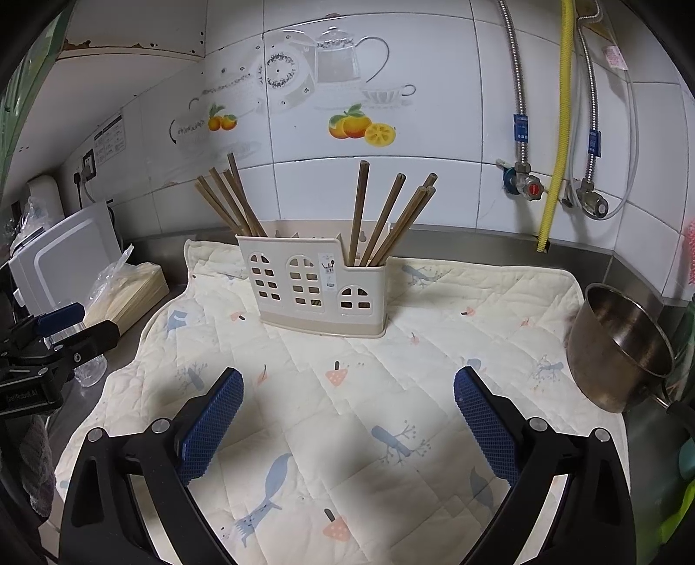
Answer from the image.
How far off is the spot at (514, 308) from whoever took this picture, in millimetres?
375 millimetres
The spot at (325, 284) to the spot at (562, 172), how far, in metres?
0.401 metres
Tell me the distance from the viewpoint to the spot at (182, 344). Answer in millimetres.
357 millimetres
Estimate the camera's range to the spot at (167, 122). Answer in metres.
0.365 metres
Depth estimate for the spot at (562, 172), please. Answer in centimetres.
27.8 centimetres
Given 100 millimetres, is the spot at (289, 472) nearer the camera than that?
no
